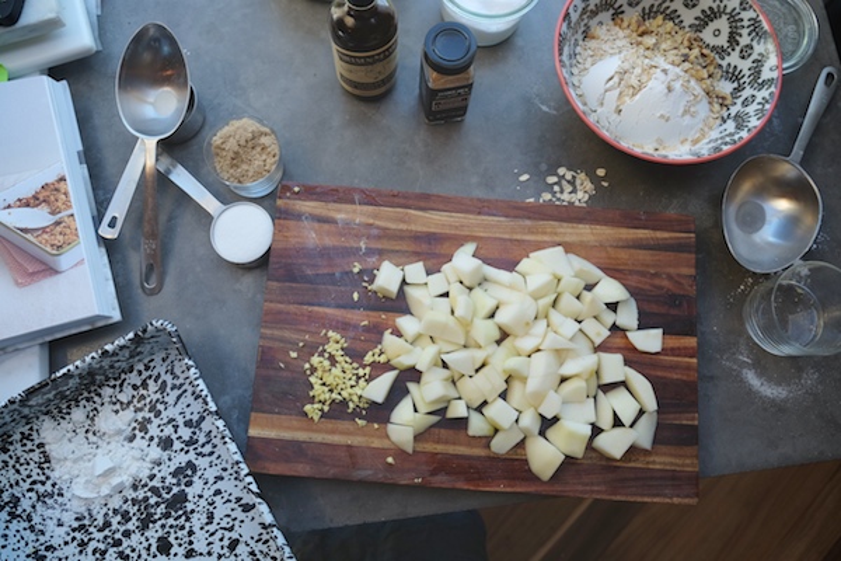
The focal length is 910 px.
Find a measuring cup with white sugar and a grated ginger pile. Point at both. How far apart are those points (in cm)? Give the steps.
Measuring cup with white sugar: at (229, 220), depth ≈ 81.9 cm
Grated ginger pile: at (338, 376), depth ≈ 78.1 cm
Difference in the image plane ≈ 16.9 cm
Depth difference = 81.9 - 78.1 = 3.8 cm
Straight-line distance = sqrt(difference in the image plane^2 + depth difference^2) = sqrt(16.9^2 + 3.8^2) = 17.3 cm
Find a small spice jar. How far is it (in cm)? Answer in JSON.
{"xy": [447, 72], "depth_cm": 77.6}
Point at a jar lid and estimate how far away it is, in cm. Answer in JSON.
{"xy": [450, 48], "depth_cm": 77.3}
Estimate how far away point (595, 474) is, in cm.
77.3
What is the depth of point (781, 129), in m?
0.873
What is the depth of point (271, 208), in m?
0.848
